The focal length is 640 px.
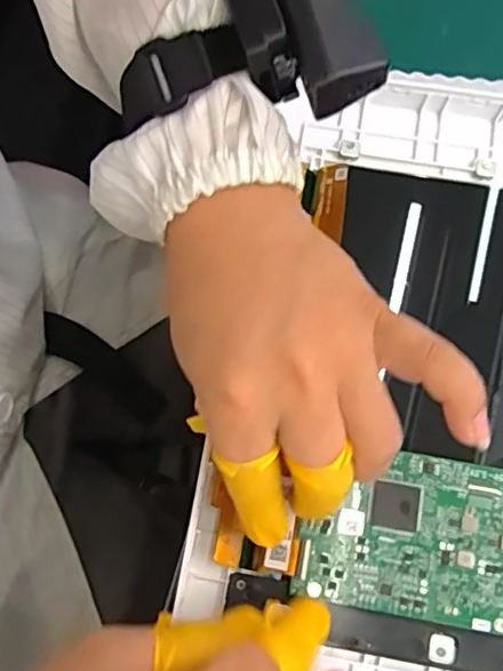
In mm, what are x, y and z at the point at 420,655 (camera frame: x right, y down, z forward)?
(72, 136, 265)

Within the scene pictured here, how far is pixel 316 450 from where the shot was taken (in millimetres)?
218

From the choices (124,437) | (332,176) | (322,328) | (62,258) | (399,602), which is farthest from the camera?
(124,437)

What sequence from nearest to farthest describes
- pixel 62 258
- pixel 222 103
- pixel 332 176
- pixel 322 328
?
pixel 322 328, pixel 222 103, pixel 332 176, pixel 62 258

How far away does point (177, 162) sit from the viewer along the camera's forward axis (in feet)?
0.79

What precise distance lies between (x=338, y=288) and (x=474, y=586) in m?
0.14

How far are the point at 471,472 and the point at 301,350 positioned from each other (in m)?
0.12

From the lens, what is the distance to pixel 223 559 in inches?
10.66

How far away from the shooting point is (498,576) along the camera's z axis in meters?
0.27

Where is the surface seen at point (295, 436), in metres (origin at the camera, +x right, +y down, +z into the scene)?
(0.015, 0.035, 0.218)

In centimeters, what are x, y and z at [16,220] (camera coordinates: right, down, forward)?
(-15.0, -7.3, 40.5)

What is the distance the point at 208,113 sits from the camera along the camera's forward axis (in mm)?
238

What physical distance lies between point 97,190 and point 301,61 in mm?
92

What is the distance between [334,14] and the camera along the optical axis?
0.777 feet

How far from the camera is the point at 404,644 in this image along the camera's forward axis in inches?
10.50

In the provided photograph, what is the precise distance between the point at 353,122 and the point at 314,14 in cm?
12.1

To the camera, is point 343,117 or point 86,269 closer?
point 343,117

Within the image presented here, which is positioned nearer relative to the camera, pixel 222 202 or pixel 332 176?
pixel 222 202

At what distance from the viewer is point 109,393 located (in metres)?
0.53

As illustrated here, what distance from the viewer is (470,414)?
0.22 metres

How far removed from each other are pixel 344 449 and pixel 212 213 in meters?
0.10

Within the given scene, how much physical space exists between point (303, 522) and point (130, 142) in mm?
172
